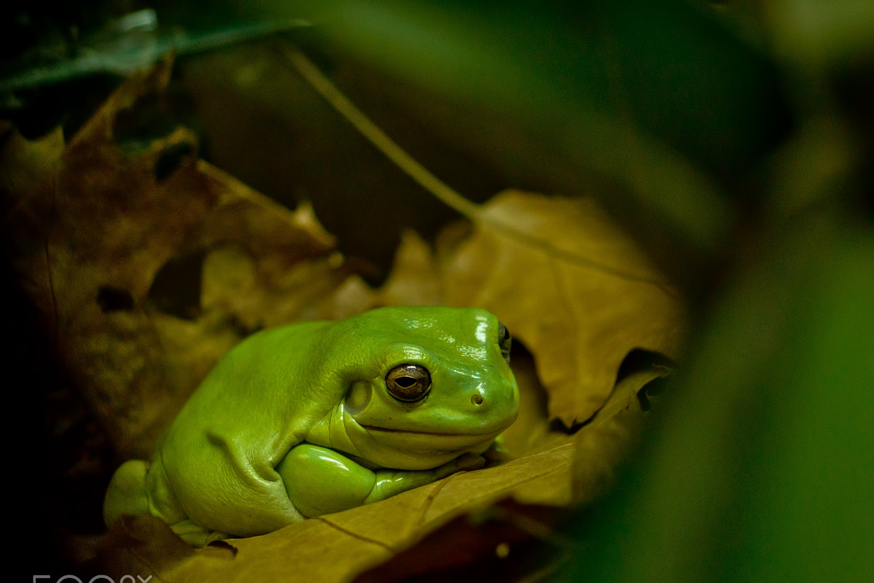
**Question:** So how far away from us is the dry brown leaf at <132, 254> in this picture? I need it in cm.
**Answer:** 14.5

